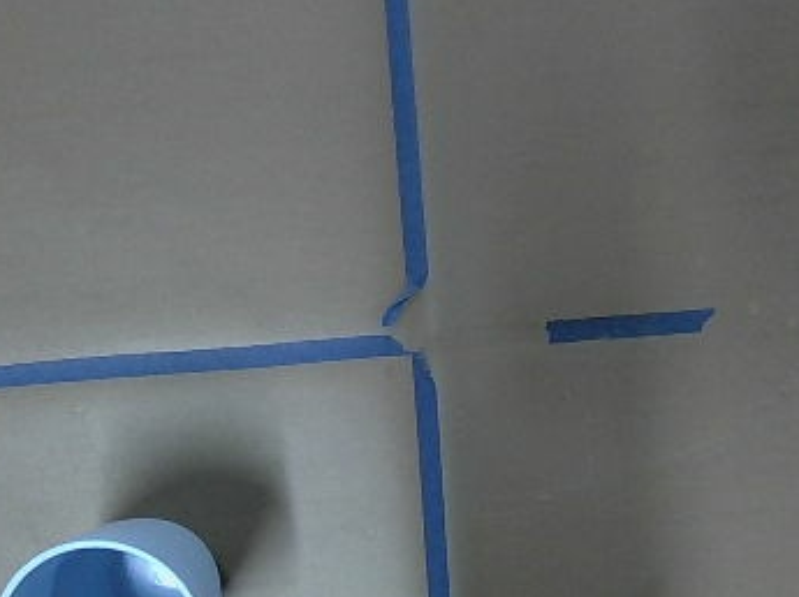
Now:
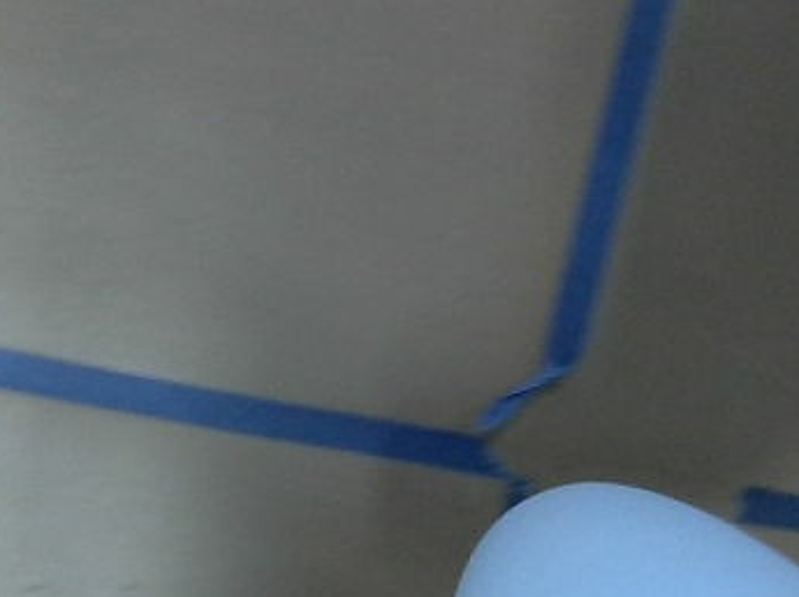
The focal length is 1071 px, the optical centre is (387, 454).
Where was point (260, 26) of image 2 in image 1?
[207, 147]
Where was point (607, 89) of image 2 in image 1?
[397, 126]
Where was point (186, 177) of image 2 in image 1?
[189, 236]
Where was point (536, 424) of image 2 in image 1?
[415, 318]
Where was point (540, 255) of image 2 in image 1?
[388, 224]
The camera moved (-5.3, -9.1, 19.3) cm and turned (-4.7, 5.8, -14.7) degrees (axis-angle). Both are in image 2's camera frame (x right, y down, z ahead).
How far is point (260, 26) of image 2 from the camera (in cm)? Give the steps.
Same point in image 1: (207, 147)
Lens distortion: small
With the camera's turn undone = (207, 147) rotated by (4.7, -5.8, 14.7) degrees = (188, -9)
Shift in x = 188 − 260 = -72 px
Pixels from centre = 188 − 387 = -199 px
Depth = (focal length × move right − pixels from centre × move ahead) ÷ shift = (1071 × (-5.3) − (-199) × 19.3) ÷ (-72) = (-5676.3 − (-3840.7)) ÷ (-72) = -1835.6 ÷ (-72) = 25.5 cm
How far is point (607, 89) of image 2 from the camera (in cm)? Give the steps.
Same point in image 1: (397, 126)
Lens distortion: small
With the camera's turn undone = (397, 126) rotated by (4.7, -5.8, 14.7) degrees = (385, 28)
Shift in x = 385 − 607 = -222 px
Pixels from centre = 385 − 387 = -2 px
Depth = (focal length × move right − pixels from centre × move ahead) ÷ shift = (1071 × (-5.3) − (-2) × 19.3) ÷ (-222) = (-5676.3 − (-38.6)) ÷ (-222) = -5637.7 ÷ (-222) = 25.4 cm
